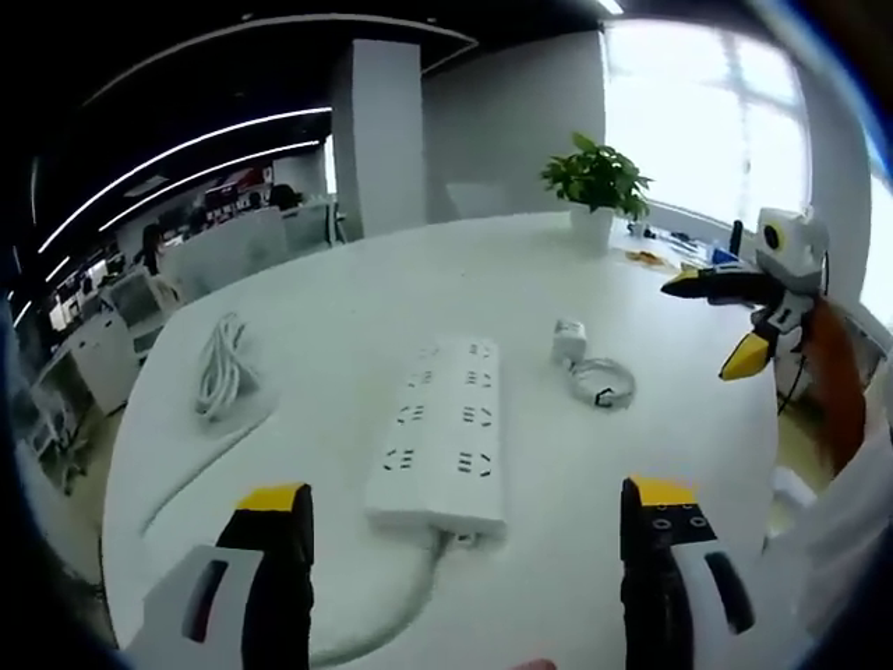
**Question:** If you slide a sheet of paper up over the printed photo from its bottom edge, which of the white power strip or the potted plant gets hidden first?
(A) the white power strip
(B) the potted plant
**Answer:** A

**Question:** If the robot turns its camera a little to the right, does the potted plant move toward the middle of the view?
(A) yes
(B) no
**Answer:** A

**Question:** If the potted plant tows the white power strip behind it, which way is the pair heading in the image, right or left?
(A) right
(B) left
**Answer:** A

